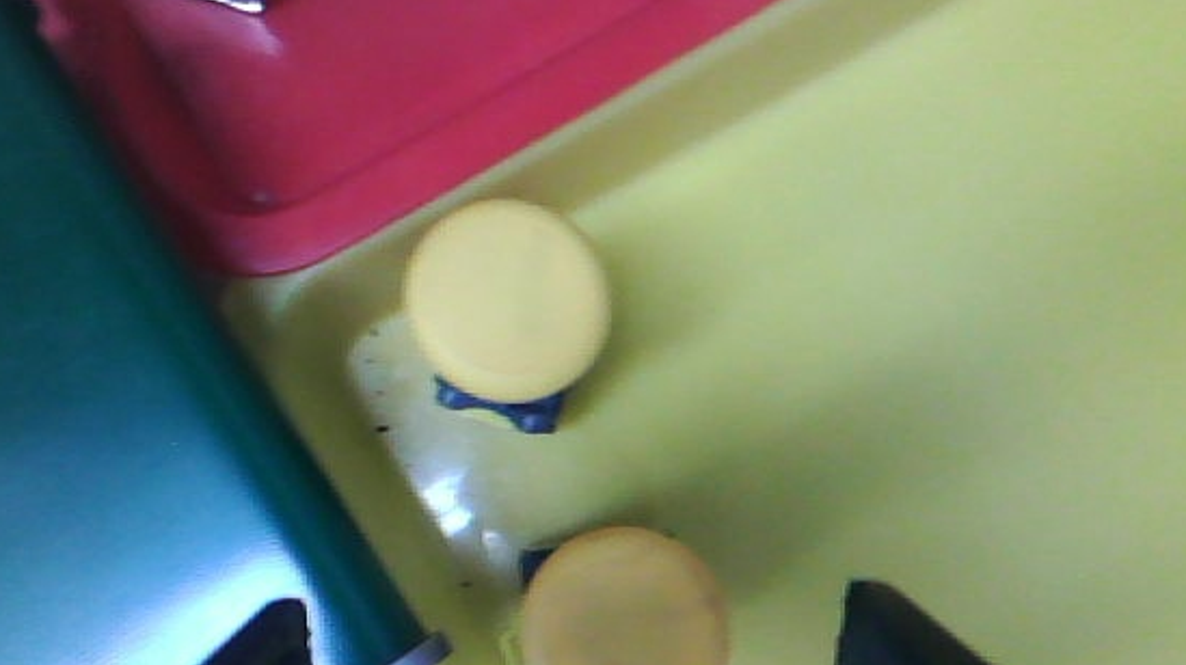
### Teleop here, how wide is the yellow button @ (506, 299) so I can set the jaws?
3.7 cm

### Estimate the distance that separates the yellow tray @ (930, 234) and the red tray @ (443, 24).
13.9 cm

